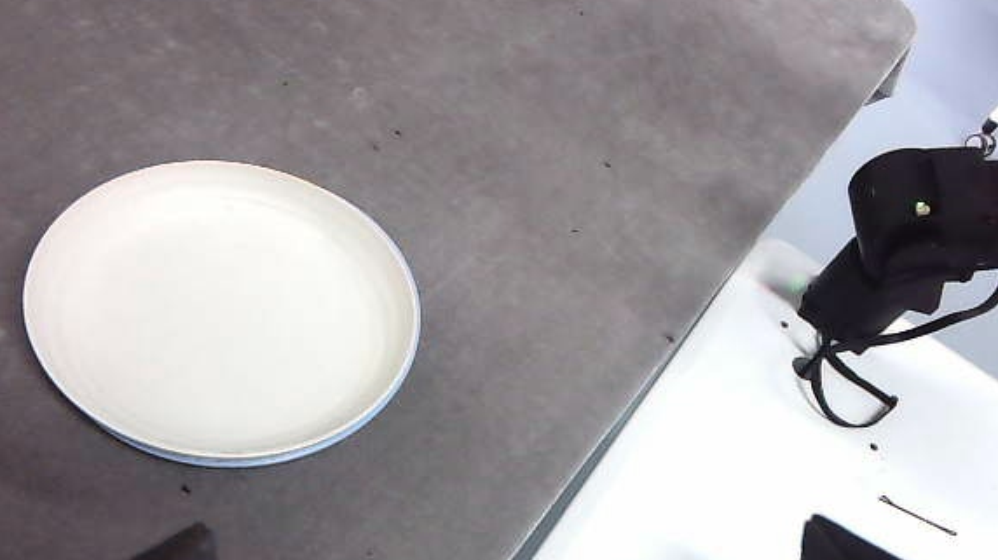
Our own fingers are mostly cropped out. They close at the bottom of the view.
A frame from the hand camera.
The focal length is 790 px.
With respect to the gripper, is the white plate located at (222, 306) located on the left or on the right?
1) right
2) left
2) left
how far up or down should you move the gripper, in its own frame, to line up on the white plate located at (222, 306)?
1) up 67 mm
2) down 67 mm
2) down 67 mm
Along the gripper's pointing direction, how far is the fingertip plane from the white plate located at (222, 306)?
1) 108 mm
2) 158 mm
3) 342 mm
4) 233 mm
3) 342 mm
